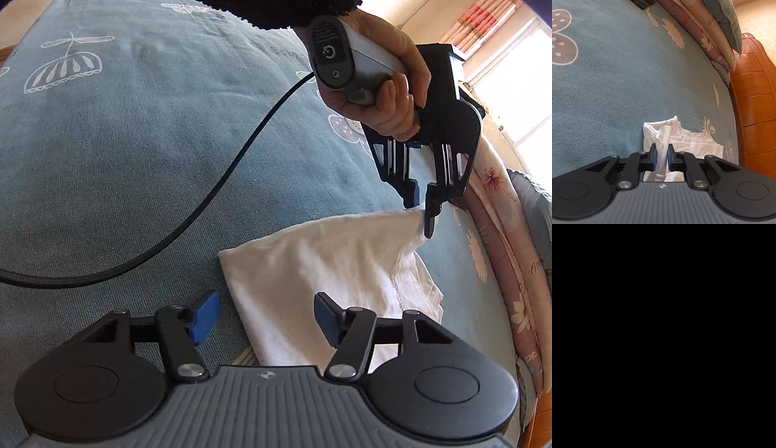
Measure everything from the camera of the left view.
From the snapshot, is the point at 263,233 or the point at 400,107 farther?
the point at 263,233

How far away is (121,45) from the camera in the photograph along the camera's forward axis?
23.3cm

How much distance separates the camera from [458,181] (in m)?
0.185

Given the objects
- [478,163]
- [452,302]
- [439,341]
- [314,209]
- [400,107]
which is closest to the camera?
[439,341]

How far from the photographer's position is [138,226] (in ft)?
0.528

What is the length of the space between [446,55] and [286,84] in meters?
0.273

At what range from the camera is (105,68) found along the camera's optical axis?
0.206 meters

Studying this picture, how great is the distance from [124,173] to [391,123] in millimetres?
197

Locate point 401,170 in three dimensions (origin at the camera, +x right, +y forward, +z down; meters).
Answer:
(0.136, 0.231, -0.068)

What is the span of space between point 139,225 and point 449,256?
0.477 metres

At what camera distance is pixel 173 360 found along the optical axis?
6.1 centimetres

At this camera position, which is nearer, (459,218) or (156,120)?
(156,120)

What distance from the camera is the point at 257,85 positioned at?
0.315m

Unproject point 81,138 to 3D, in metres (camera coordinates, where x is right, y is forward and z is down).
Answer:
(-0.157, 0.163, -0.083)

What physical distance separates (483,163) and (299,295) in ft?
2.660

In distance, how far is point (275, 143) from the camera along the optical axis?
0.880 feet

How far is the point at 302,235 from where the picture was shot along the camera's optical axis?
0.197 m

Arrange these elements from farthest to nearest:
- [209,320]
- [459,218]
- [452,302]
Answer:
1. [459,218]
2. [452,302]
3. [209,320]

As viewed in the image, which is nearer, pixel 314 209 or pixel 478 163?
pixel 314 209

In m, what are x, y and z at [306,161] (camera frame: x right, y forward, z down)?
(0.044, 0.281, -0.086)

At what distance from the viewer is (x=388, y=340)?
3.36 inches

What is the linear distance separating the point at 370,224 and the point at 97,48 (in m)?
0.398

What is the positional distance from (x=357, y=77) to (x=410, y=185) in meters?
0.162
